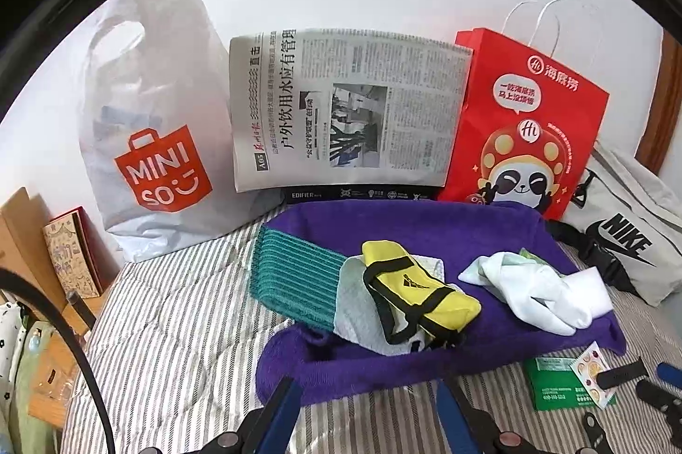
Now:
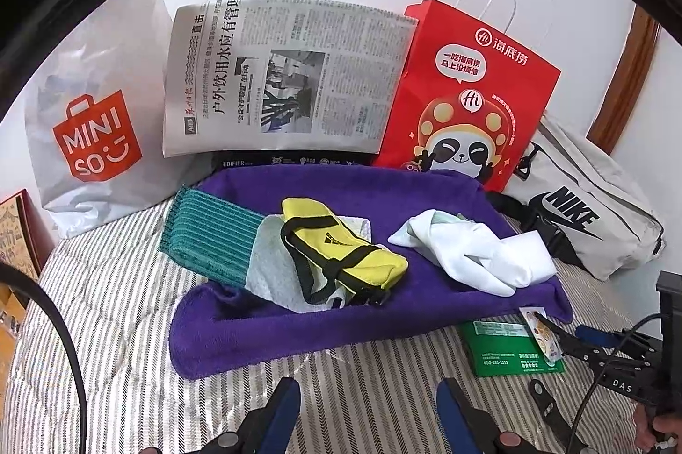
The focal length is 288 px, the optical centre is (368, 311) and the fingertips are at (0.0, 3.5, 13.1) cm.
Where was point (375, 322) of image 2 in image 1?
[451, 364]
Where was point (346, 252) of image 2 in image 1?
[425, 296]
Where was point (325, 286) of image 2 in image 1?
[405, 328]
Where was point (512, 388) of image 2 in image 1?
[567, 421]
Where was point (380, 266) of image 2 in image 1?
[457, 311]
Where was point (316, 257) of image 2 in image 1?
[399, 303]
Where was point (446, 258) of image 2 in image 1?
[514, 299]
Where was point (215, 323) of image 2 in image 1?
[306, 365]
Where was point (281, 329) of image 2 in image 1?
[367, 370]
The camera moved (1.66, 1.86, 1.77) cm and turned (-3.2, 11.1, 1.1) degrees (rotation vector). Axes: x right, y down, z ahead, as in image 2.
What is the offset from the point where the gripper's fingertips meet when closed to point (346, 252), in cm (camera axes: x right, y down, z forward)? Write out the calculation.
Same point in image 1: (425, 296)
Lens distortion: small
Corrected for the turn = (425, 296) rotated by (3.2, -11.1, -1.1) degrees = (368, 280)
Disparity in y = 280 - 252 = 28 px
Pixels from centre = 280 - 311 = -31 px
Depth = (focal length * move down - pixels from centre * move ahead) / disparity = (288 * 1.86 - (-31) * 1.77) / 28 = (535.68 - (-54.87)) / 28 = 590.55 / 28 = 21.1 cm
Right of the camera = (x - centre x) * depth / focal length = (346 - 368) * 21.1 / 288 = -1.6 cm
Down from the camera = (y - centre y) * depth / focal length = (252 - 311) * 21.1 / 288 = -4.3 cm
From the fingertips = (right, down, depth) - fingertips = (-1.6, -4.3, 21.1) - (0.0, 3.5, 13.1) = (-1.6, -7.8, 8.0) cm
If I closed now, would that point be between the fingertips? no
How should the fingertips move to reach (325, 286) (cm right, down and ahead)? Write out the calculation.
Same point in image 1: (405, 328)
Lens distortion: small
Corrected for the turn = (405, 328) rotated by (3.2, -11.1, -1.1) degrees = (349, 312)
Disparity in y = 312 - 286 = 26 px
Pixels from centre = 312 - 311 = 1 px
Depth = (focal length * move down - pixels from centre * move ahead) / disparity = (288 * 1.86 - 1 * 1.77) / 26 = (535.68 - 1.77) / 26 = 533.91 / 26 = 20.5 cm
Right of the camera = (x - centre x) * depth / focal length = (325 - 368) * 20.5 / 288 = -3.1 cm
Down from the camera = (y - centre y) * depth / focal length = (286 - 311) * 20.5 / 288 = -1.8 cm
From the fingertips = (right, down, depth) - fingertips = (-3.1, -1.8, 20.5) - (0.0, 3.5, 13.1) = (-3.1, -5.3, 7.4) cm
If I closed now, would that point be between the fingertips? no
